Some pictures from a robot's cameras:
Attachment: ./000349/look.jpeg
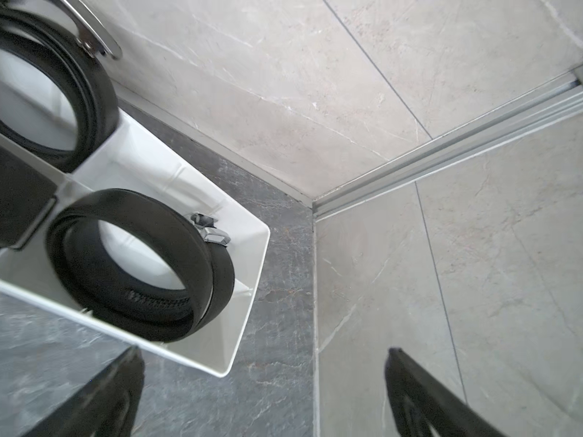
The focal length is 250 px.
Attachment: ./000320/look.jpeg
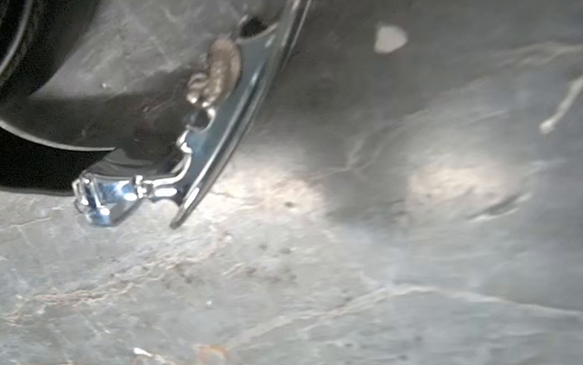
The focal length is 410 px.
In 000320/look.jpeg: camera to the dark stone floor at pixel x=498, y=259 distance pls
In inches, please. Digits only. 5.7
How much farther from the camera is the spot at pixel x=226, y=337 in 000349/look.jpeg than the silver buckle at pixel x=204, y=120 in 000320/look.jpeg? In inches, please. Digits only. 4.5
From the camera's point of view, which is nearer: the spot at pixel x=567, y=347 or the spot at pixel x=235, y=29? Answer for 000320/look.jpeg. spot at pixel x=235, y=29
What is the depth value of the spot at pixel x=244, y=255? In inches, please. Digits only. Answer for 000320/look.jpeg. 6.1
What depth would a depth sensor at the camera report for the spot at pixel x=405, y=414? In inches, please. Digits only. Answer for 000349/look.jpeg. 3.5
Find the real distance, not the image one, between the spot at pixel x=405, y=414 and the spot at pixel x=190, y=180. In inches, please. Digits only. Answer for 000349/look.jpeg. 9.7
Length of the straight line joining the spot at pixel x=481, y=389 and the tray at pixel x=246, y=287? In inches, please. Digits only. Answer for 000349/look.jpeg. 12.1
